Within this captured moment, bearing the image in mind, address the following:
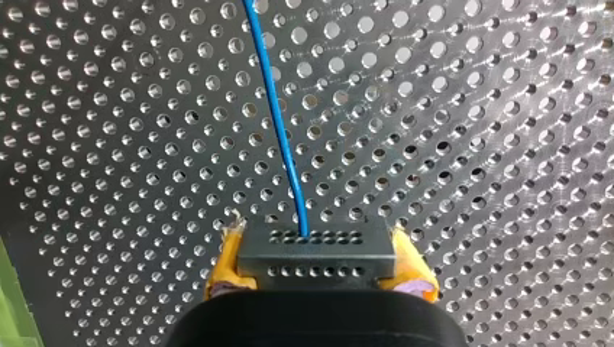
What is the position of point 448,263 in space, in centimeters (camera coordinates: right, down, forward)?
(9.8, 5.5, 30.7)

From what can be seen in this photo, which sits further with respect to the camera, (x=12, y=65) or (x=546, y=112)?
(x=12, y=65)

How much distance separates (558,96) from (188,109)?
22.8cm

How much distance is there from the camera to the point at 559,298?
0.306 metres

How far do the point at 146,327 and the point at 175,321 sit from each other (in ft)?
0.090

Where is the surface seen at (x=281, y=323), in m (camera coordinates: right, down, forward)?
(-0.005, 0.024, 0.077)

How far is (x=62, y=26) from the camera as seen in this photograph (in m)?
0.280

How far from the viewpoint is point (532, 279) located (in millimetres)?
303

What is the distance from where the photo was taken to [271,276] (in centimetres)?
11.2

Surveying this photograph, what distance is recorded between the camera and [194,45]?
0.273 meters

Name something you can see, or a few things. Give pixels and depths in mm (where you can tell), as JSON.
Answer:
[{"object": "blue cable", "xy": [274, 109]}, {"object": "perforated table", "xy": [109, 145], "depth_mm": 306}]

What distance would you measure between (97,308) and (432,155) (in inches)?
11.55

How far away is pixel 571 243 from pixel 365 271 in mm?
241

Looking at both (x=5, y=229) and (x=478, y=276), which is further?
(x=5, y=229)

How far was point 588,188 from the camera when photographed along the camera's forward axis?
0.275 metres

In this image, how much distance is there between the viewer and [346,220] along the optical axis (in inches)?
11.99

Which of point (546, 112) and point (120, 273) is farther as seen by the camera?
point (120, 273)

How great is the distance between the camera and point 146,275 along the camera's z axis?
344mm
